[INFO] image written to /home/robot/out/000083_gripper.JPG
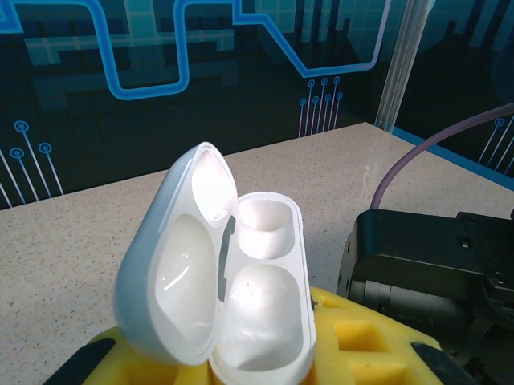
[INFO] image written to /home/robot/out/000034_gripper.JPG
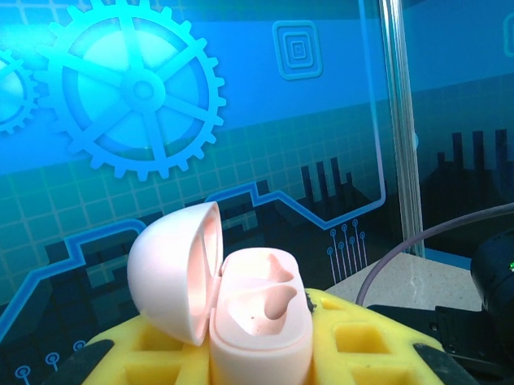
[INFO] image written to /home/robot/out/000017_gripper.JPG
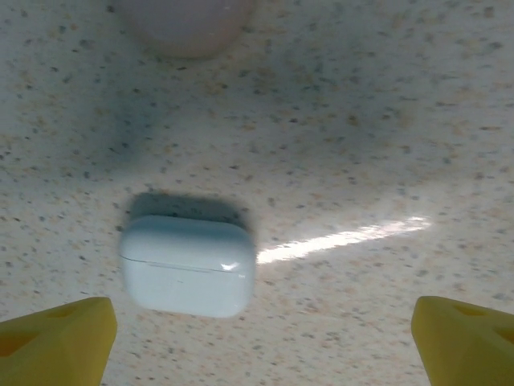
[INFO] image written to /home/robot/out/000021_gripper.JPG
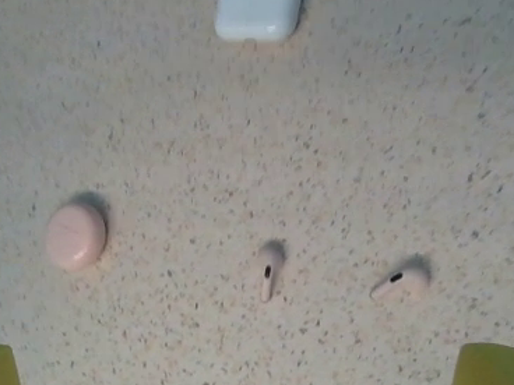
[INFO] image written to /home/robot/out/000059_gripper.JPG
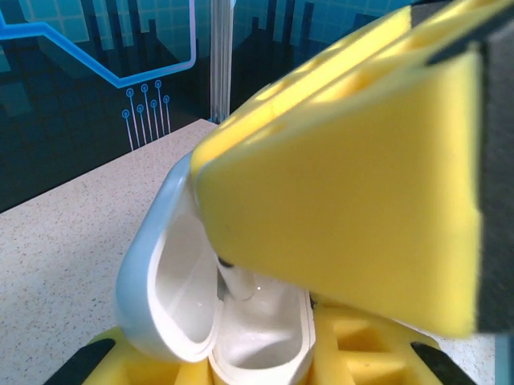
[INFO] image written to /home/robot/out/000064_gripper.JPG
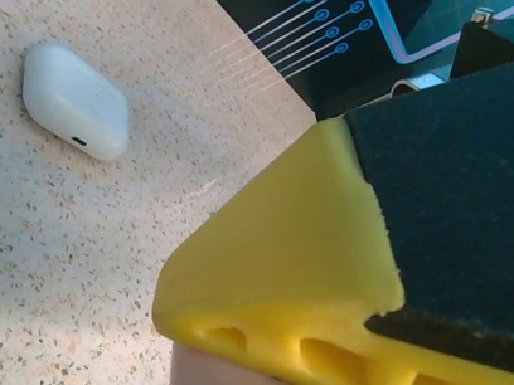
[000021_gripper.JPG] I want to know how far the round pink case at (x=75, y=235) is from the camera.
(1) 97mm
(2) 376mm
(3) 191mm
(2)
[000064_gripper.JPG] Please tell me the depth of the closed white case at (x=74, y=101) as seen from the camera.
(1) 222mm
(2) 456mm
(1)
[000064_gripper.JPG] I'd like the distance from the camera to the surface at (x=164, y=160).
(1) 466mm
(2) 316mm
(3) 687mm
(2)
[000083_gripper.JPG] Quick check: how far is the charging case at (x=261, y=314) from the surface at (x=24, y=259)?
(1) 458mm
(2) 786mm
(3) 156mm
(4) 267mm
(1)
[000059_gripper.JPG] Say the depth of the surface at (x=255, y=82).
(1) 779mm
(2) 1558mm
(1)
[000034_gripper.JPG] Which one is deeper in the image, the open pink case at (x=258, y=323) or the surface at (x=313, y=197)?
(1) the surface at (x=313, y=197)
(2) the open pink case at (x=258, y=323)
(1)
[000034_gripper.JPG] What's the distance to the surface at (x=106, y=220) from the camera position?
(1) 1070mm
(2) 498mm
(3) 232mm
(2)
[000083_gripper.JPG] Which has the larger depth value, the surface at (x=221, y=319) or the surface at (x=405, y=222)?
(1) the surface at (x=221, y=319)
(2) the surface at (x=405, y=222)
(2)
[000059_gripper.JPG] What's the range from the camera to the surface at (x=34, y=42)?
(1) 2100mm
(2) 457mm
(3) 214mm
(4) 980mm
(2)
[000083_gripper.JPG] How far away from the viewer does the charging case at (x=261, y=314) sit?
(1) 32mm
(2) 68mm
(2)
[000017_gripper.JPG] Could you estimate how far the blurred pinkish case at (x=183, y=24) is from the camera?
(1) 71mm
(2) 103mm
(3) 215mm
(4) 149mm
(2)
